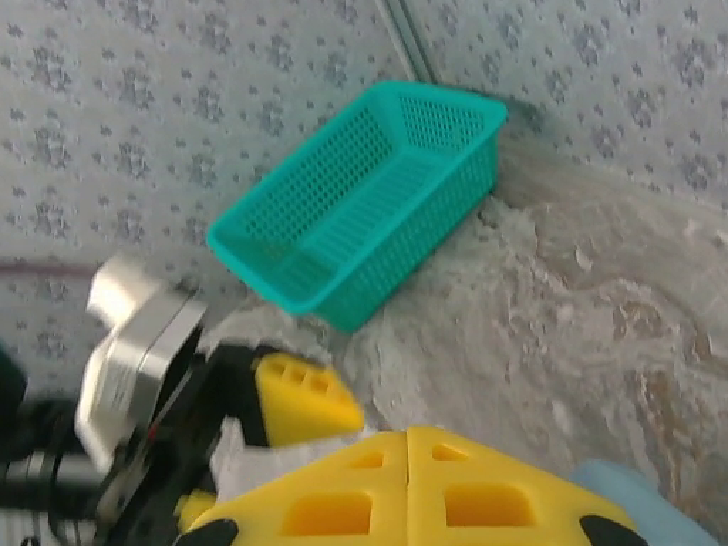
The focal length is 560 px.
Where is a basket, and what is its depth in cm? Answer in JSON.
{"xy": [327, 236], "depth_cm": 79.3}
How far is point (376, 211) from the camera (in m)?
0.787
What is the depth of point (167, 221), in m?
0.730
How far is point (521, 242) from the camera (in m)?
0.645
